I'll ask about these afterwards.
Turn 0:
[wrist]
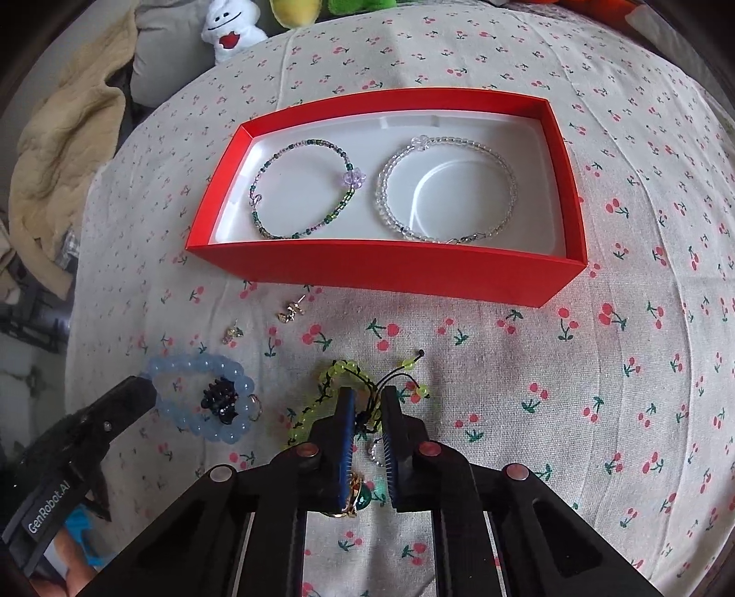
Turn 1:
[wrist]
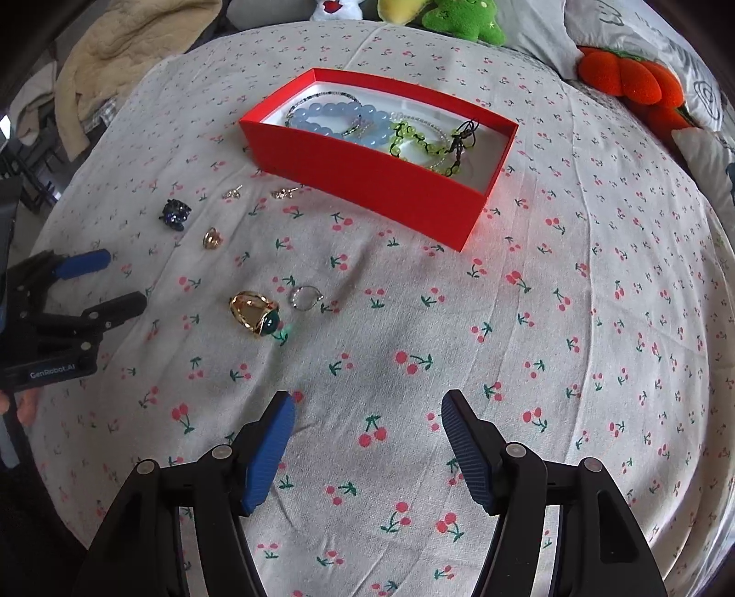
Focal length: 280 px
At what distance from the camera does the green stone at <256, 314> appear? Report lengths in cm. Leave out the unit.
14.0
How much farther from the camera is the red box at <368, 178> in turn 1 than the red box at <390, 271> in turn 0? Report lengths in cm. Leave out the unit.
4.0
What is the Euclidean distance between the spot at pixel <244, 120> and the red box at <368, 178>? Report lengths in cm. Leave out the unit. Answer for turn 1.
10.7
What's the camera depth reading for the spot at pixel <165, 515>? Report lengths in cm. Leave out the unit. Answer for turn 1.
4.9
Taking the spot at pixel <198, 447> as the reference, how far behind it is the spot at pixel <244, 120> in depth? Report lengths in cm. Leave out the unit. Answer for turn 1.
2.5
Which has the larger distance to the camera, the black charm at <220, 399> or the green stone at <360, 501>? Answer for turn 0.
black charm
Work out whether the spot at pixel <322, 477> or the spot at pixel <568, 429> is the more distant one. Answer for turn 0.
spot at pixel <568, 429>
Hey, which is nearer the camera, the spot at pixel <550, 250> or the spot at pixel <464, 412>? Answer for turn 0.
spot at pixel <550, 250>
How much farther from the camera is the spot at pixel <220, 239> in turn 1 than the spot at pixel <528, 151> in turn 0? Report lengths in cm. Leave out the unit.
7.6
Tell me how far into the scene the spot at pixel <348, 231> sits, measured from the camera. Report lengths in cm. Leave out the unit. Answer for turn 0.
12.0
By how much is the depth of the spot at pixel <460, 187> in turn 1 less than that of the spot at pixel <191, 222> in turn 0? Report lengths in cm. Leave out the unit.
7.5
